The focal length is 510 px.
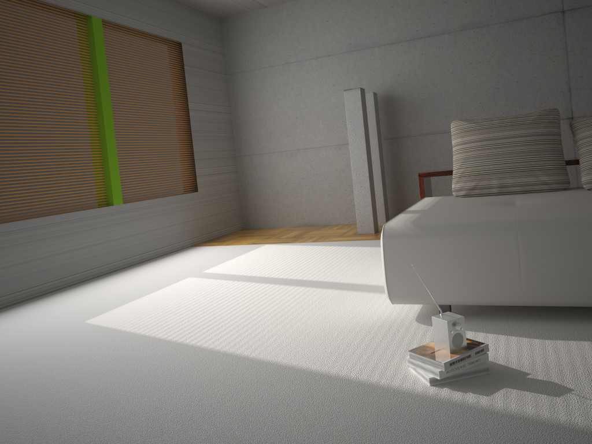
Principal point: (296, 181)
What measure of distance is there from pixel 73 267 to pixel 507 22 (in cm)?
546

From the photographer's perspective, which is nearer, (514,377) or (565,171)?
(514,377)

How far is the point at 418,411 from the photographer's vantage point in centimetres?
178

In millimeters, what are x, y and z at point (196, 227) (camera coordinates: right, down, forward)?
(-1275, 593, 6534)

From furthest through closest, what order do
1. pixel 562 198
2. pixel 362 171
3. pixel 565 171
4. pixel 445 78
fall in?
pixel 445 78 → pixel 362 171 → pixel 565 171 → pixel 562 198

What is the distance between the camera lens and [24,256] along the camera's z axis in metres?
4.25

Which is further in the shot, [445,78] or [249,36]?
[249,36]

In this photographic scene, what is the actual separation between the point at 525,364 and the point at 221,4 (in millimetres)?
6084

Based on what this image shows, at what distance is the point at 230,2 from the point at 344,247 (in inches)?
147

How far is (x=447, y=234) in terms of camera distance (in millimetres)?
2619

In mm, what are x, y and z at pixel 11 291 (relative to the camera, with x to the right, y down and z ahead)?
(-2290, 889, 4111)

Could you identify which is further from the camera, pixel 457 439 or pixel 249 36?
pixel 249 36

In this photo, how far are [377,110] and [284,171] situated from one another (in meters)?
1.65

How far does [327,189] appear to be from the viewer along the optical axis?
709 cm

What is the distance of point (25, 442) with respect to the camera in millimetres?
1849

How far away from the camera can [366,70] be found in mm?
6757

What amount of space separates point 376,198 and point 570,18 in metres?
3.01

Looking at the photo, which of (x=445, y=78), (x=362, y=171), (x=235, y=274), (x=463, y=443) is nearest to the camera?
(x=463, y=443)

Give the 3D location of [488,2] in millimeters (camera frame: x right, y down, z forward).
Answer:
(2309, -2144, 6119)

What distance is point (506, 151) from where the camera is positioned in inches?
147

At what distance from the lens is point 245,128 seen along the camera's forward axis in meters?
7.52

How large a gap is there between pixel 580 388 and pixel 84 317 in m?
2.99

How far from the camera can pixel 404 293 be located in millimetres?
2723
